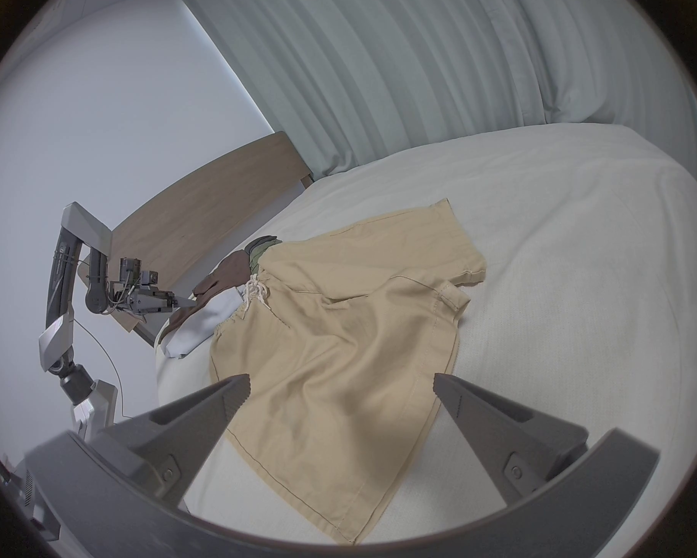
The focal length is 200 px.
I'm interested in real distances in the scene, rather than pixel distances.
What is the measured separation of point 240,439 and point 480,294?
31.8cm

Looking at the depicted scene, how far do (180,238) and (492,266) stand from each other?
1.163 m

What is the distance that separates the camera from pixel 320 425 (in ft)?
0.553

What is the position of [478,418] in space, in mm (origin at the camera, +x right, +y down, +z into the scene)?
(48, 51, 56)

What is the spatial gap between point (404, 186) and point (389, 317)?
1.633 feet

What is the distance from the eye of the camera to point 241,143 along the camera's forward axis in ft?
3.400

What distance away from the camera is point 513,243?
0.689 feet

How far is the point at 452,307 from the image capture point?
0.499 ft

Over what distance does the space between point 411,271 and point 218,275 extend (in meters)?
0.608

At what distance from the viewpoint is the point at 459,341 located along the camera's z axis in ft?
0.553

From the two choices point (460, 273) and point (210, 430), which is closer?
point (210, 430)

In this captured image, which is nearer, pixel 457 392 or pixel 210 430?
pixel 210 430

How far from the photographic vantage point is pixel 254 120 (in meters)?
1.078

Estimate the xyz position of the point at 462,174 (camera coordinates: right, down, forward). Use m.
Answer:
(0.296, -0.267, 0.435)

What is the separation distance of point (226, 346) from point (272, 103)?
150.6cm

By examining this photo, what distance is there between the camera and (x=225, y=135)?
3.111 feet

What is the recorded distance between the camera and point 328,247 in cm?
38.5

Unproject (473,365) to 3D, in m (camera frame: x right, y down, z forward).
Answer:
(0.108, 0.074, 0.147)

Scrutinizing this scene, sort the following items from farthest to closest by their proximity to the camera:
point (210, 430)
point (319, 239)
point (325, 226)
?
point (325, 226) > point (319, 239) > point (210, 430)

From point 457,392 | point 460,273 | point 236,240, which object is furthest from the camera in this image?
point 236,240

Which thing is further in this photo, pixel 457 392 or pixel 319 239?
pixel 319 239

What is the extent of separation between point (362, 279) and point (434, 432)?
0.176 meters

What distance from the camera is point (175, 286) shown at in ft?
2.520
